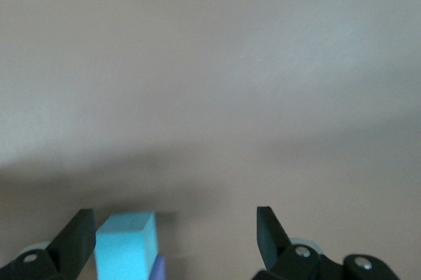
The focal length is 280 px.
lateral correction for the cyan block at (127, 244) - Left.
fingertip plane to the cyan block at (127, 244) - 13cm.
